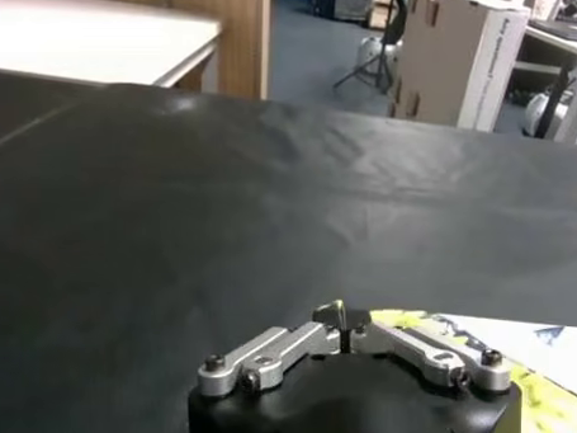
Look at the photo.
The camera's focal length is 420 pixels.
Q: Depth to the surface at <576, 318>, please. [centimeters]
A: 25.3
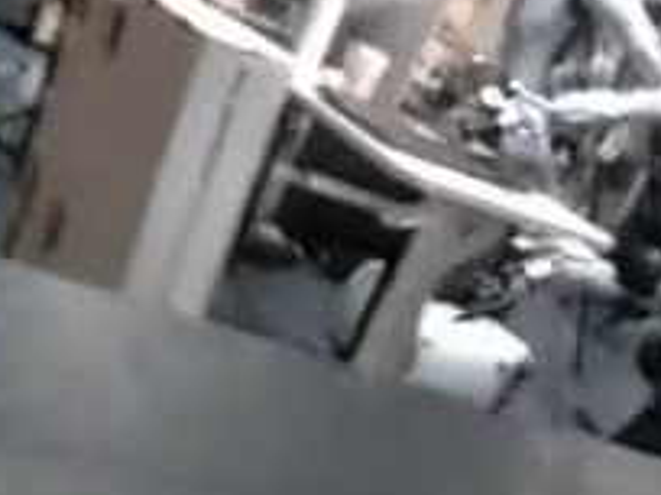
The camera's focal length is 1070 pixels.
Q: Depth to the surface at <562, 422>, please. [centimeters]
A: 338.5
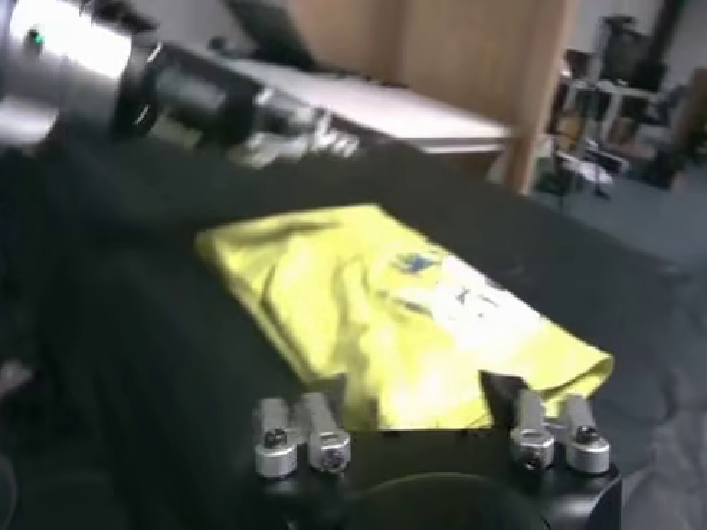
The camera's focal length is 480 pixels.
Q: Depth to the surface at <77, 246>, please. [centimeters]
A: 41.4
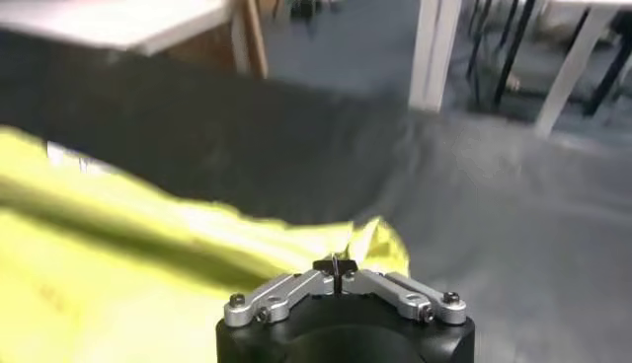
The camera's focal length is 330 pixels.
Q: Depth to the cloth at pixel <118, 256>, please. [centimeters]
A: 30.6
